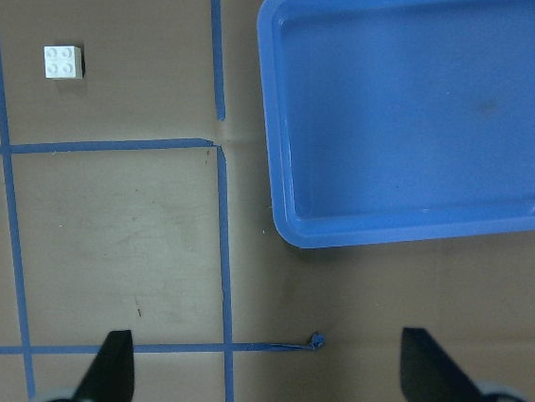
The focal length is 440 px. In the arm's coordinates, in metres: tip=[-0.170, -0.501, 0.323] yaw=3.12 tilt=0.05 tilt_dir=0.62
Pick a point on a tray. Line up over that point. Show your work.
Tray: at (400, 75)
Going straight down, the gripper lands at: (258, 187)
Gap right in the image ≈ 0.149 m
Gap up in the image ≈ 0.119 m
Image right, in the arm's axes = (cos(yaw), sin(yaw)) = (cos(3.12), sin(3.12)) = (-1.000, 0.022)
Image up, in the arm's axes = (-sin(yaw), cos(yaw)) = (-0.022, -1.000)
Move = gap right * image right + gap up * image up = 0.149 * (-1.000, 0.022) + 0.119 * (-0.022, -1.000) = (-0.152, -0.116) m
New position = tip + move = (-0.170, -0.501) + (-0.152, -0.116) = (-0.322, -0.617) m
Length of the move = sqrt((-0.152)^2 + (-0.116)^2) = 0.191 m
Already lined up (within 0.02 m)? 0.191 >= 0.02, so no
